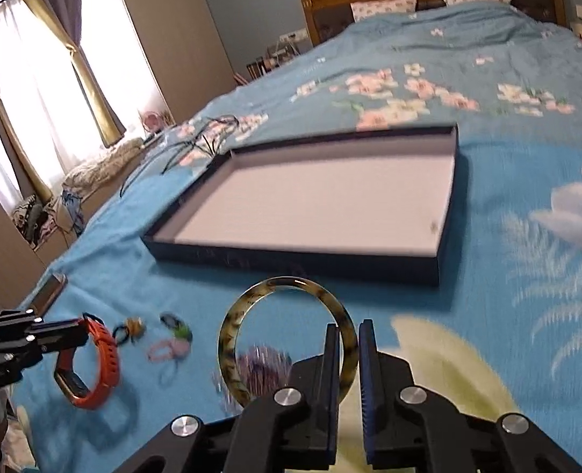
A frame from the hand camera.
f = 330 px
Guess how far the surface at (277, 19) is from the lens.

Roughly 2.268 m.

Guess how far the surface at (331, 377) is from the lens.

Roughly 0.086 m.

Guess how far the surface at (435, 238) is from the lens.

Roughly 0.221 m.

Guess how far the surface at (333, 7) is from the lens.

Roughly 1.918 m.

